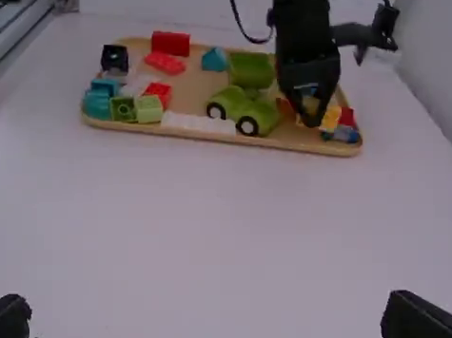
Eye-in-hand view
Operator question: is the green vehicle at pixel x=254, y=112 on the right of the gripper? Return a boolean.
True
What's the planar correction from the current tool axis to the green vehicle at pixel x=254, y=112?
Right by 2.4 inches / down by 2.4 inches
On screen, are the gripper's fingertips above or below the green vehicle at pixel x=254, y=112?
Below
